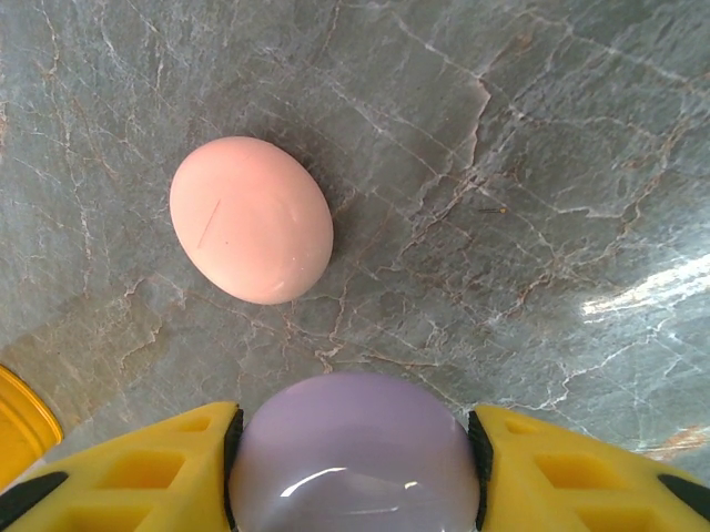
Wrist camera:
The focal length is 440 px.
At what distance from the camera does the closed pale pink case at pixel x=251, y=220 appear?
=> I'd say 4.4 inches.
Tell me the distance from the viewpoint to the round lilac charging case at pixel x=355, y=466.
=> Estimated at 2.9 inches.
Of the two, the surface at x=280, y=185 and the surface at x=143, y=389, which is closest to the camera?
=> Going with the surface at x=280, y=185.
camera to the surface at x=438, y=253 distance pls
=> I'd estimate 4.5 inches.
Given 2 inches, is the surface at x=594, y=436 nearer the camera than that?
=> No.
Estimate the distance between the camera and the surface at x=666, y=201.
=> Close to 3.4 inches.
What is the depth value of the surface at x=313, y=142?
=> Close to 4.5 inches.
